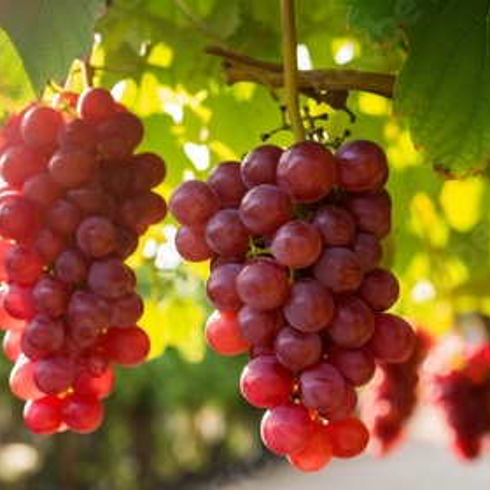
more distant of the spot at pixel (275, 308) / the grape located at (72, 251) ... The grape located at (72, 251).
distant one of the spot at pixel (63, 233), the spot at pixel (275, 340) ... The spot at pixel (63, 233).
camera depth of the spot at pixel (412, 91) ... 0.684 m.
est. distance the spot at pixel (63, 233) to the grape located at (72, 251) ... 0.010 m.
